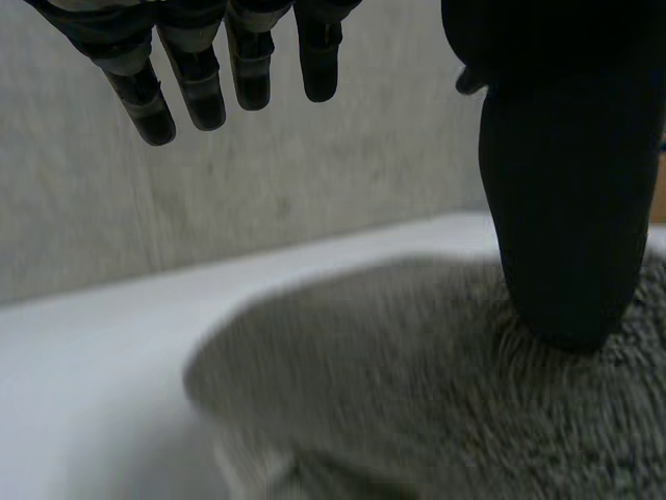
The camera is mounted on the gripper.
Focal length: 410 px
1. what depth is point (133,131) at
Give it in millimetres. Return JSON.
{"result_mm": 552}
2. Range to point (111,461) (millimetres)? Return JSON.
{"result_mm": 237}
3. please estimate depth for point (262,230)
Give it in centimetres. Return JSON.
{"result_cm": 67.2}
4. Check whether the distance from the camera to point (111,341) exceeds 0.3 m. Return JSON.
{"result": true}
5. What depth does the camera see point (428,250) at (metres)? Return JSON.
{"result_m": 0.619}
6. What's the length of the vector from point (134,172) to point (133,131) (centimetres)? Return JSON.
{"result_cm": 5.4}
